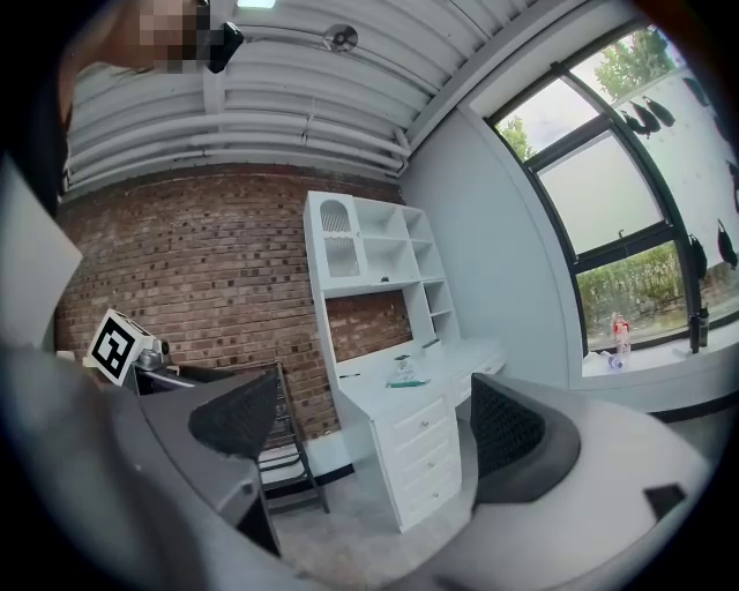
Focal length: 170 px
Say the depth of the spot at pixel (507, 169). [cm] The spot at pixel (507, 169) sits about 91.9 cm away.
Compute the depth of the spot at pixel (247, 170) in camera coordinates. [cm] 114.6 cm, roughly.
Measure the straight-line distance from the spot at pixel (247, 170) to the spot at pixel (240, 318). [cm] approx 125.3 cm
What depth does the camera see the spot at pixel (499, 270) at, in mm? 1098 mm.
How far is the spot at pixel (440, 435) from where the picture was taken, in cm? It's 59.4 cm away.
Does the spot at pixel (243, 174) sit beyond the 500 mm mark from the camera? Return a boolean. true
